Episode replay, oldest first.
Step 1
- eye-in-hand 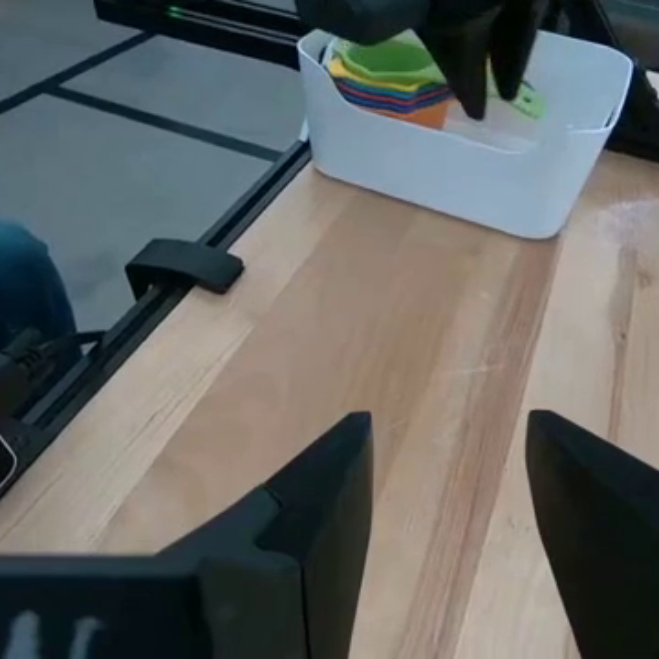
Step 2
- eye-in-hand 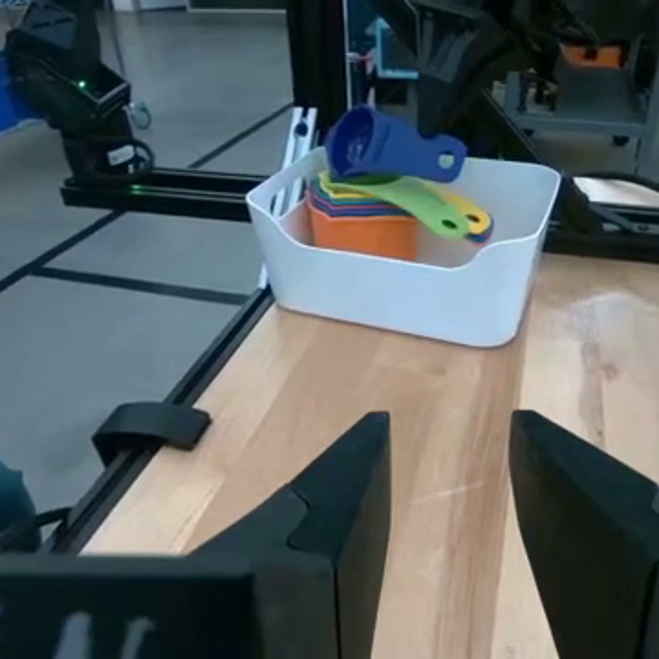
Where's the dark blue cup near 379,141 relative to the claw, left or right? left
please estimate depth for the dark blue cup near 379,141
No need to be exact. about 39 cm
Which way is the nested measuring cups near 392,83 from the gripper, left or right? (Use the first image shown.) left
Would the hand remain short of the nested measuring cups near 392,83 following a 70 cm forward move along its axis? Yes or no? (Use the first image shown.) no
